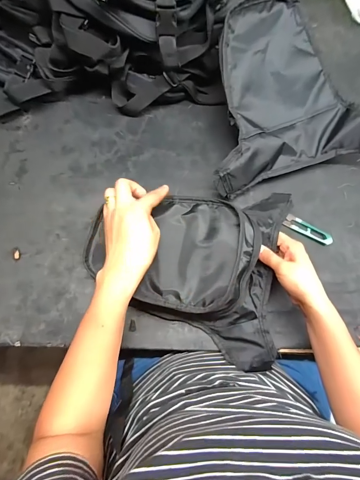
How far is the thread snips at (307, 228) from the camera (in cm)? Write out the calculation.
Edge pixels: (285, 218), (332, 243)
Real size ≈ 9.1 cm
Size in pixels = √((332 - 285)² + (243 - 218)²) = 53 px
Focal length ≈ 270 px
Distance from the camera = focal length · real size / size in pixels = 270 · 9.1 / 53 = 46.4 cm
